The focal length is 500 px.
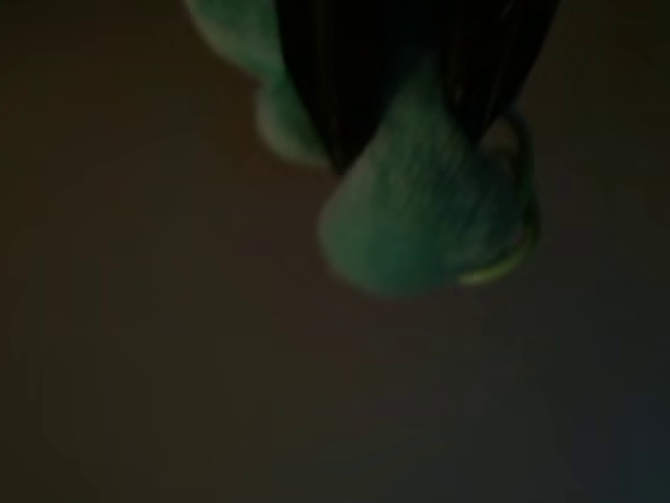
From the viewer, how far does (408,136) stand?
0.079 meters

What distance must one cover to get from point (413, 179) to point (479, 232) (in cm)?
1.5

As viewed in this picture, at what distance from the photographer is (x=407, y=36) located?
79 mm

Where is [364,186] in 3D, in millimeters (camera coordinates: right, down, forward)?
(5, -11, 82)

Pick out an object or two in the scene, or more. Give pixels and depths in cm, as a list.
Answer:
- teal fluff (422,217): 7.9 cm

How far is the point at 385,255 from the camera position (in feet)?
0.280

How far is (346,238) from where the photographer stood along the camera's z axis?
3.49 inches

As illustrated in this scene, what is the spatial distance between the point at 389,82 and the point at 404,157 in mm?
13

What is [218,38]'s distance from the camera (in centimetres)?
9.2

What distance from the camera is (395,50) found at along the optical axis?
80mm

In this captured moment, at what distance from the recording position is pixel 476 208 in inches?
3.14

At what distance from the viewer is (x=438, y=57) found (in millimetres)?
78

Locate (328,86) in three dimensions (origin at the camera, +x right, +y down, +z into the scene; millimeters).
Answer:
(-1, -26, 78)

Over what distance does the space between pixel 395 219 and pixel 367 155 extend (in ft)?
0.038

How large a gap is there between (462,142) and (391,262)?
0.023 m
